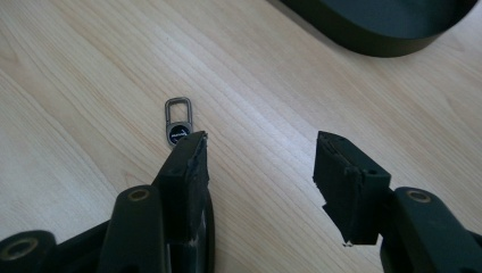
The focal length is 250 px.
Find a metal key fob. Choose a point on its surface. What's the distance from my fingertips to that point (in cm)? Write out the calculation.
Where the fingertips would meet: at (260, 150), depth ≈ 11.2 cm
Metal key fob: at (177, 129), depth ≈ 19.5 cm
Ahead = object depth - fingertip depth = 19.5 - 11.2 = 8.3 cm
Right of the fingertips ≈ -5.8 cm
Down from the fingertips ≈ -1.2 cm
Total distance = √(ahead² + right² + down²) = √(8.3² + (-5.8)² + (-1.2)²) = 10.2 cm
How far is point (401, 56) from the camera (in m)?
0.219
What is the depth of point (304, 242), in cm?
18.7
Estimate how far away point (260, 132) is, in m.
0.204
